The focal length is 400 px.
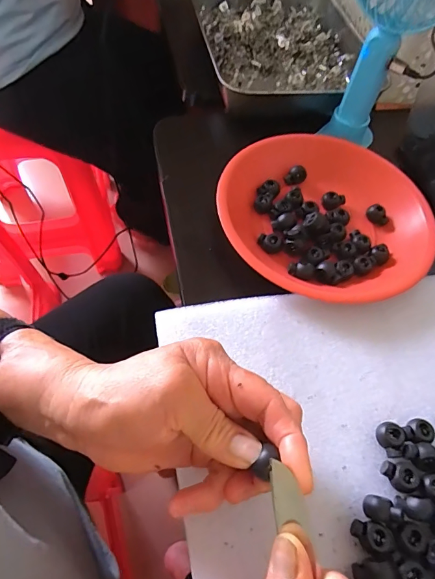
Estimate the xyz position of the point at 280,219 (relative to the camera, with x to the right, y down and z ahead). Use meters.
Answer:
(0.057, -0.063, 0.364)

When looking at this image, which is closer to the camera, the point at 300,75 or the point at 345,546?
the point at 345,546

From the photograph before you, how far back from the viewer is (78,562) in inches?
10.89

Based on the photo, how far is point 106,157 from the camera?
80.7cm

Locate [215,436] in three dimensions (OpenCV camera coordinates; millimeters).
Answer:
(-1, 78, 212)

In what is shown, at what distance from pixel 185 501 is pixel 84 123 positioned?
0.711 m

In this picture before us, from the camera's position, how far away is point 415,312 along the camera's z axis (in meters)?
0.329

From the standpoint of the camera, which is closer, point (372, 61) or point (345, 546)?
point (345, 546)

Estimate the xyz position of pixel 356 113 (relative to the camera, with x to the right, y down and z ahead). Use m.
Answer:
(0.142, -0.180, 0.416)

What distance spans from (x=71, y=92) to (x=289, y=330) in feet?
2.034

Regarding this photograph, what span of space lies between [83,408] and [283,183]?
29.3 centimetres

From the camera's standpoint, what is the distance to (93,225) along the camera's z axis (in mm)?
1043

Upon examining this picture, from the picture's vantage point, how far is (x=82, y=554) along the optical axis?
11.33 inches

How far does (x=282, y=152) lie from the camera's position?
405 millimetres

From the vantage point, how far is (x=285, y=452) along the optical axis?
0.203 meters

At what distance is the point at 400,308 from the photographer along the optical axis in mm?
329

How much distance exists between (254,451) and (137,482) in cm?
80.9

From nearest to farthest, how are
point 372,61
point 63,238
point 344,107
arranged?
point 372,61
point 344,107
point 63,238

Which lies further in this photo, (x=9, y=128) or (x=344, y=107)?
(x=9, y=128)

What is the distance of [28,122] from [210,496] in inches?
30.07

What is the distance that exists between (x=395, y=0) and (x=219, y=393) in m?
0.361

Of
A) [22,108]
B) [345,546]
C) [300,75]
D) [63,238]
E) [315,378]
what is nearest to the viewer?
[345,546]

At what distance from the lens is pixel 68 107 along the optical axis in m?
0.717
